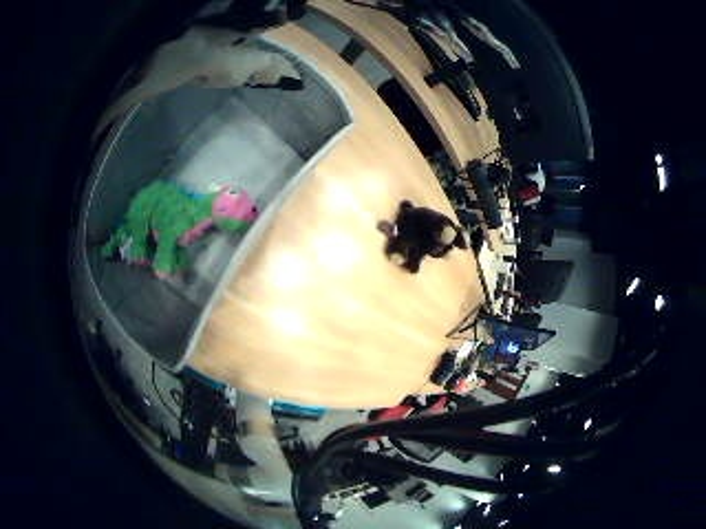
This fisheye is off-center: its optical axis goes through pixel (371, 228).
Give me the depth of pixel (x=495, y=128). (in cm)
69.0 cm.
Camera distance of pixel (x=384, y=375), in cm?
44.9 cm.
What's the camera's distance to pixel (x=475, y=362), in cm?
102.7 cm.
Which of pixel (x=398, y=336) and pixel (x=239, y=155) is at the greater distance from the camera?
Pixel (x=398, y=336).
